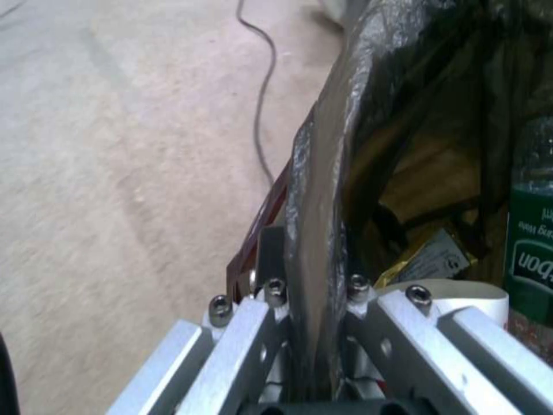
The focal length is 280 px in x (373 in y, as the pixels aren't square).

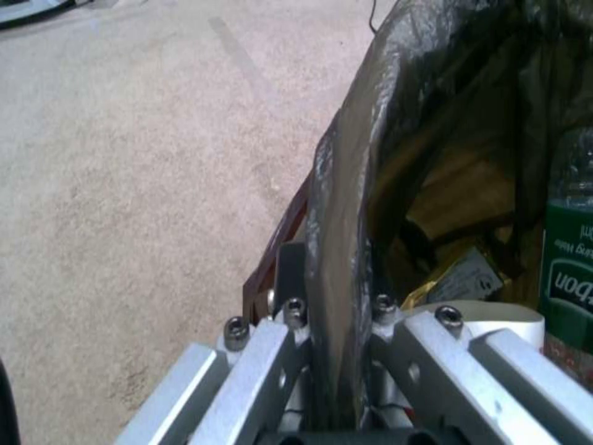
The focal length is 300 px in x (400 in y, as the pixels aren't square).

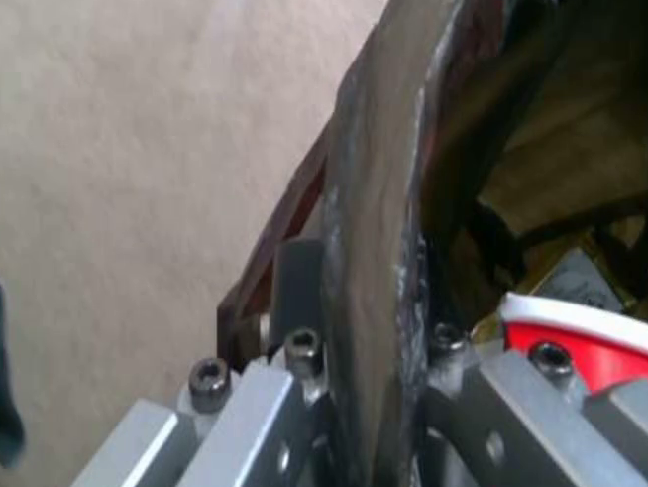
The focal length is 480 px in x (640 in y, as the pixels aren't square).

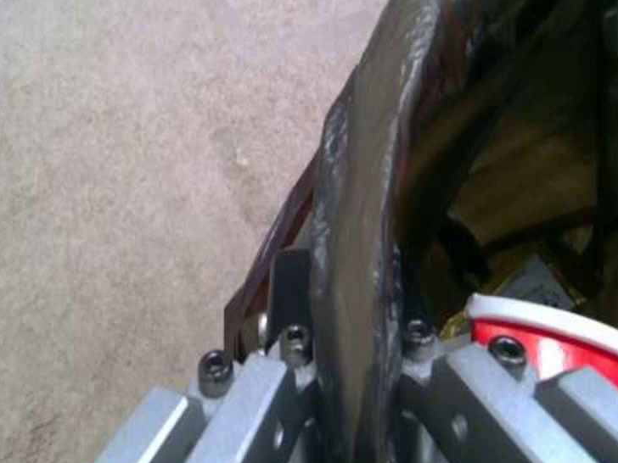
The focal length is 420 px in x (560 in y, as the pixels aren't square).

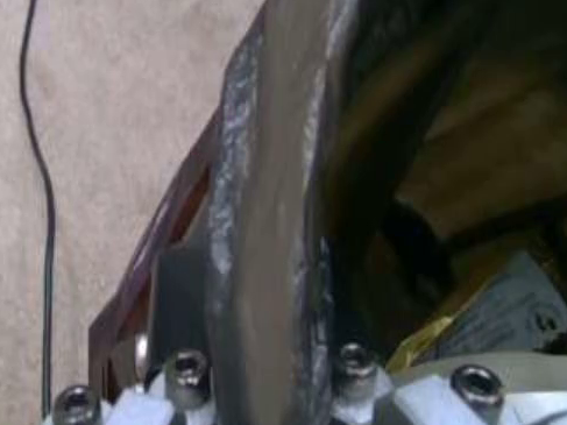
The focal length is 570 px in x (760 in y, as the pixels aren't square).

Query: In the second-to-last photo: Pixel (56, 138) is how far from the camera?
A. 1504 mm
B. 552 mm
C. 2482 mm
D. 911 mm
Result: B
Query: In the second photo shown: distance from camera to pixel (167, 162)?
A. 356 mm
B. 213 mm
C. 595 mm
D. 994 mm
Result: C
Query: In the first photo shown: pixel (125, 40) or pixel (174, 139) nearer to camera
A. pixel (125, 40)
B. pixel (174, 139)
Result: B
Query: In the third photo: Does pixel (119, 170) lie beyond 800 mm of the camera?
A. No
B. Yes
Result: A
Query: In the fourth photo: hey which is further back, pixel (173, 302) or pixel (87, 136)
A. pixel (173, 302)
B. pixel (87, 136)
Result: B
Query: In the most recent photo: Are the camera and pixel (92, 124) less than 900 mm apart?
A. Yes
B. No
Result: A
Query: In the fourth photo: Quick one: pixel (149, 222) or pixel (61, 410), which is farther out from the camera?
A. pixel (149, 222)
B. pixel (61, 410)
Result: A
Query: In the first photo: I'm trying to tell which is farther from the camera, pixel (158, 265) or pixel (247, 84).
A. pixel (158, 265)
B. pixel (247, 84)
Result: B
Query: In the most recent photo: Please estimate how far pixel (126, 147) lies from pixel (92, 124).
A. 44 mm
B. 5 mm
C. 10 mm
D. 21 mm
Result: A
